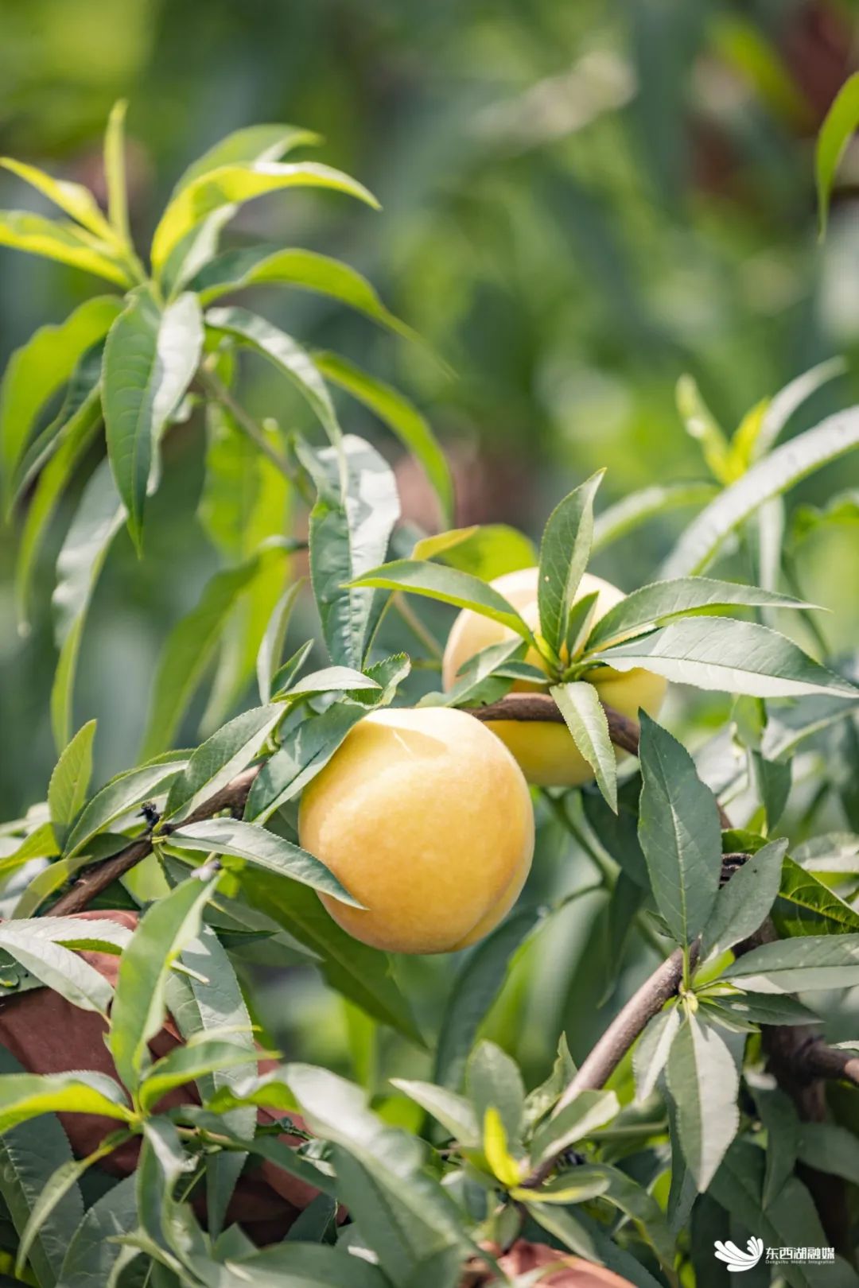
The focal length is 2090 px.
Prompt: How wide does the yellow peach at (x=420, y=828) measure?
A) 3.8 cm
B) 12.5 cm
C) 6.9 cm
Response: C

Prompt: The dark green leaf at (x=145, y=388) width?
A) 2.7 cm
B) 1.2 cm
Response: A

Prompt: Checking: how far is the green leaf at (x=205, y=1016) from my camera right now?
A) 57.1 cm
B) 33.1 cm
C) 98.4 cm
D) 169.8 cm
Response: A

